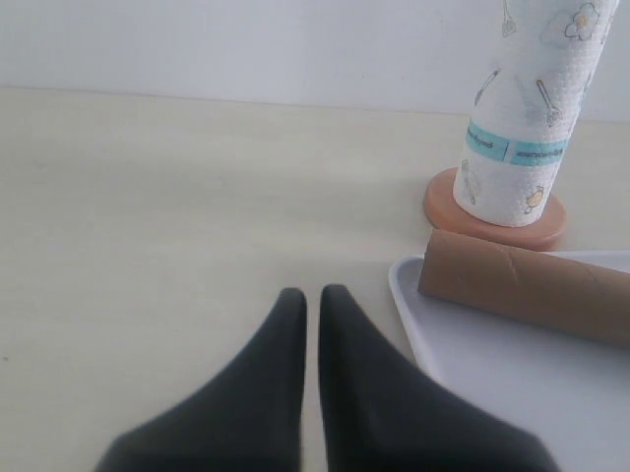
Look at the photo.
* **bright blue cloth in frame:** false
* **the tray at (512, 378) distance from viewpoint (mm):** 318
